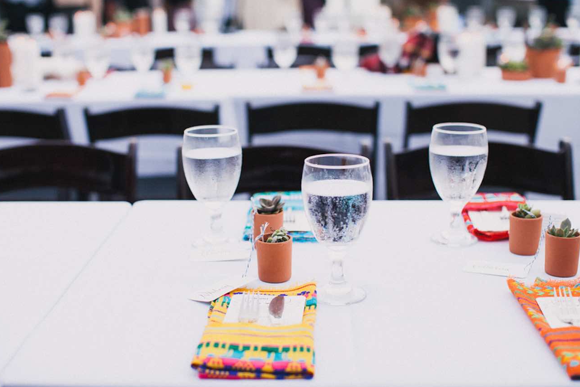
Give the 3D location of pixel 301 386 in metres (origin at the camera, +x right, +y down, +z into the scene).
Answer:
(0.01, 0.18, 0.61)

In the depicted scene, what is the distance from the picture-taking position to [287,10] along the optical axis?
7.82 meters

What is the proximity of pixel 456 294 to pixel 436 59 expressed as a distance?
245 cm

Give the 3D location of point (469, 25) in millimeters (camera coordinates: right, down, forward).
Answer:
(1583, -1483, 5781)

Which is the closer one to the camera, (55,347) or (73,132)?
(55,347)

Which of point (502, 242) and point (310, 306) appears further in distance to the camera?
point (502, 242)

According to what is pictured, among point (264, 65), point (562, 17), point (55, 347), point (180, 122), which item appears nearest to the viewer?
point (55, 347)

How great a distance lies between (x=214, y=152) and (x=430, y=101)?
1814 mm

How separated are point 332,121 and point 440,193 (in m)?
1.23

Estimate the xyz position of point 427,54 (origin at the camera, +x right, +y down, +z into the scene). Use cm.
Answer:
(64, -65, 305)

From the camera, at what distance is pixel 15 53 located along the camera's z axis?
2.83m

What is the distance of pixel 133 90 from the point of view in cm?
278

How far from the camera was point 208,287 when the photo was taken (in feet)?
2.72

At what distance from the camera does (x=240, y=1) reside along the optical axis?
26.4 feet

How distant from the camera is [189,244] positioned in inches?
40.1

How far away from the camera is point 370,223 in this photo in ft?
3.65

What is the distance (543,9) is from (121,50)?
5.04m

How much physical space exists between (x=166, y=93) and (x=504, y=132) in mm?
1325

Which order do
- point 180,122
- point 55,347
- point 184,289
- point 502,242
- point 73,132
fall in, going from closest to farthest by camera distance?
point 55,347, point 184,289, point 502,242, point 180,122, point 73,132

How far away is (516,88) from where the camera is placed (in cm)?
269

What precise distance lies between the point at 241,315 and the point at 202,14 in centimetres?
500

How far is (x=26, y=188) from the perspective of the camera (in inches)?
59.4

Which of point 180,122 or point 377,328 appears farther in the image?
point 180,122
